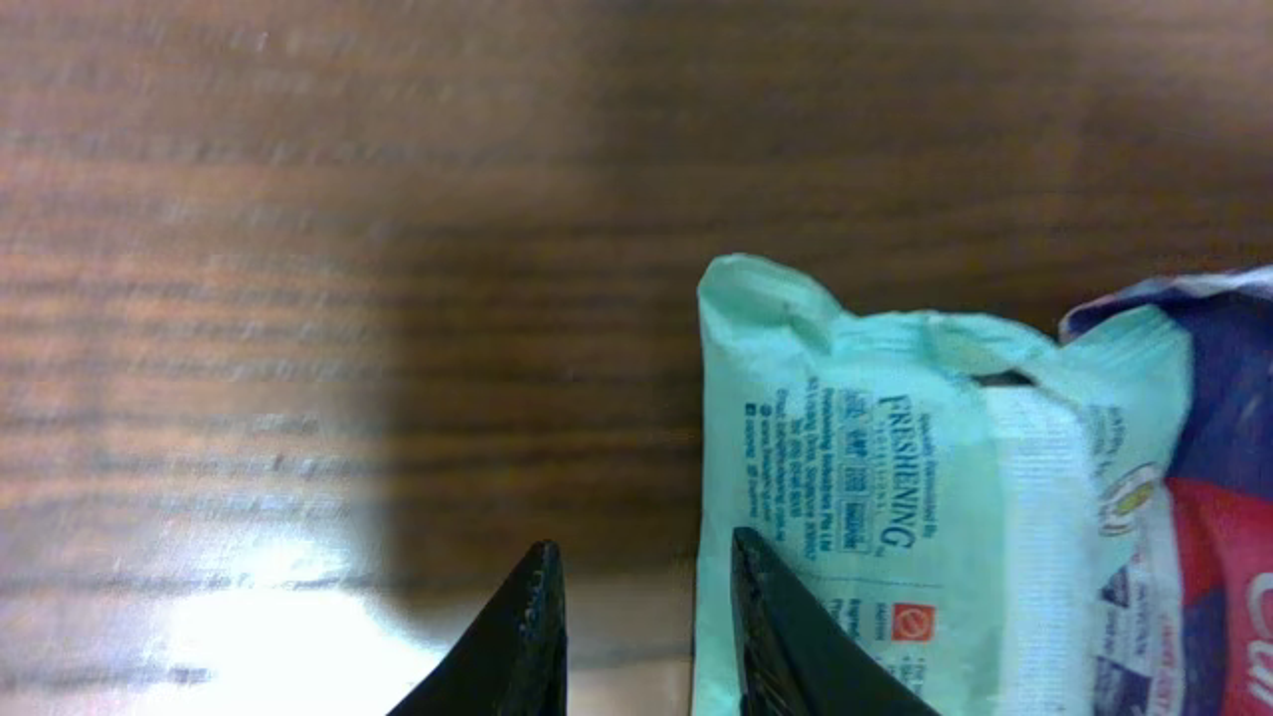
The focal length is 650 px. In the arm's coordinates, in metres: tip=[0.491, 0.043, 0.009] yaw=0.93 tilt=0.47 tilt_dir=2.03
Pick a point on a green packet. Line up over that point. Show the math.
Green packet: pixel (896, 500)
Where the gripper would land: (608, 557)
Gap right in the picture ≈ 0.034 m
Gap up in the picture ≈ 0.017 m
Picture right, in the arm's axes = (cos(yaw), sin(yaw)) = (cos(0.93), sin(0.93)) = (0.598, 0.802)
Picture up, in the arm's axes = (-sin(yaw), cos(yaw)) = (-0.802, 0.598)
Move = gap right × picture right + gap up × picture up = 0.034 × (0.598, 0.802) + 0.017 × (-0.802, 0.598) = (0.007, 0.037) m
Target = tip + move = (0.491, 0.043) + (0.007, 0.037) = (0.498, 0.080) m
Length of the move = √(0.007² + 0.037²) = 0.038 m
Lined up to begin with (within 0.02 m)? 0.038 ≥ 0.02, so no
